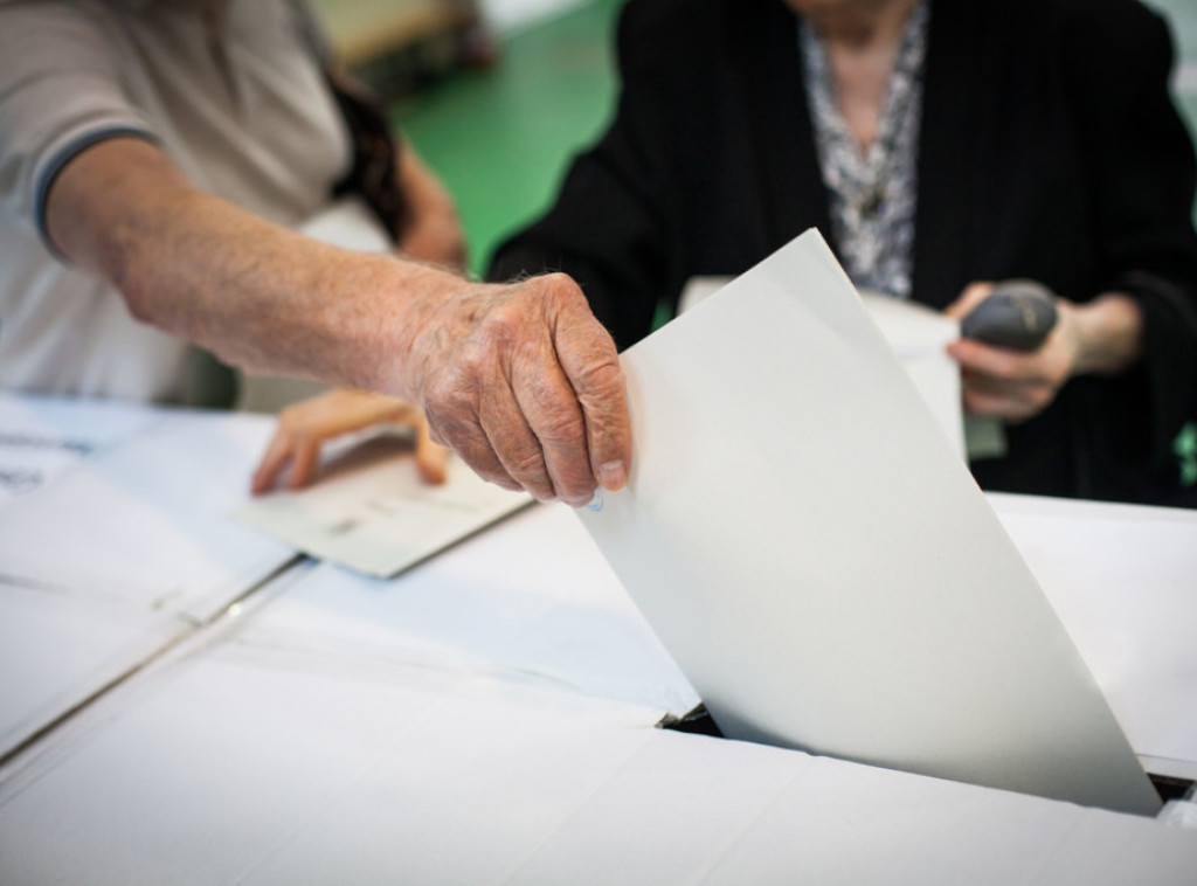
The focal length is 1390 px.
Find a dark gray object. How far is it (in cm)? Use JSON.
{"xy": [1012, 316], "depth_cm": 87.3}
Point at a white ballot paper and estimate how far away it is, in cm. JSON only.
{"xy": [841, 552], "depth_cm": 61.7}
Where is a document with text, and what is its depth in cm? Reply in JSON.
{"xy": [381, 509], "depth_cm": 89.0}
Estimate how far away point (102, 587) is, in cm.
86.8
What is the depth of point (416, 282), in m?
0.738
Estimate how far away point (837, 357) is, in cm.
59.8
